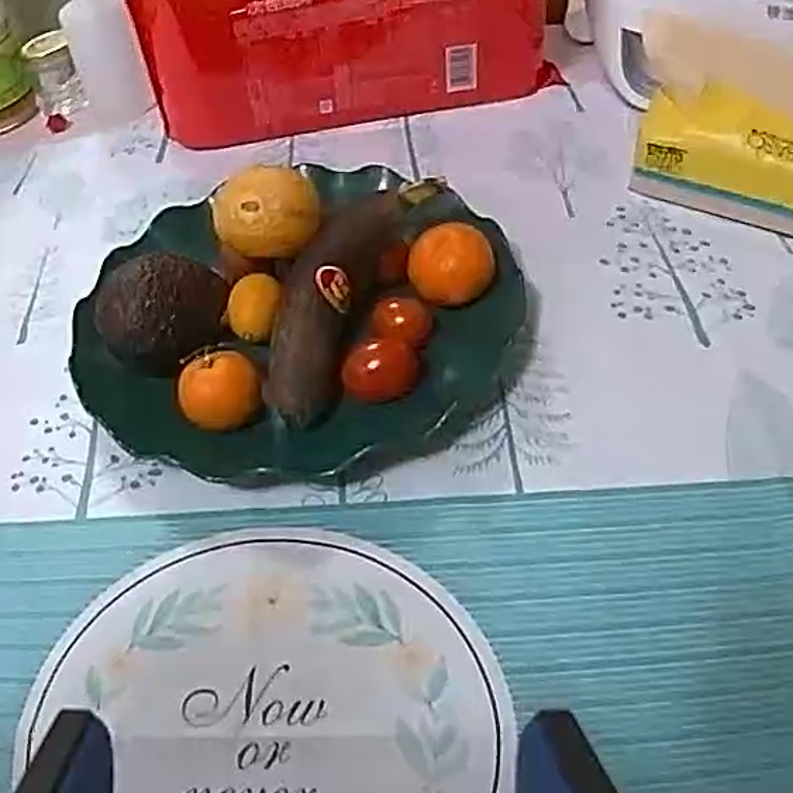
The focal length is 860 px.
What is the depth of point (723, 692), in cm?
31.0
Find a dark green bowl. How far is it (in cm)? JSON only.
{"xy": [469, 355], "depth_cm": 41.1}
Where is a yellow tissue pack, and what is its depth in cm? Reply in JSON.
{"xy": [735, 133], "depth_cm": 43.6}
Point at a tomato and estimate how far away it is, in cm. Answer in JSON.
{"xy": [383, 368], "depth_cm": 40.0}
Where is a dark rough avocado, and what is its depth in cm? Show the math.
Pixel: (157, 304)
Opposite edges: (101, 284), (220, 337)
Span in the image = √((220 - 101)² + (337 - 284)²) = 130 px
True span ≈ 6.7 cm
Distance = focal length × true span / span in the image = 860 × 6.7 / 130 = 44.3 cm
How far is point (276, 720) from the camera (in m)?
0.335
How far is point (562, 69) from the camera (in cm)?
60.3
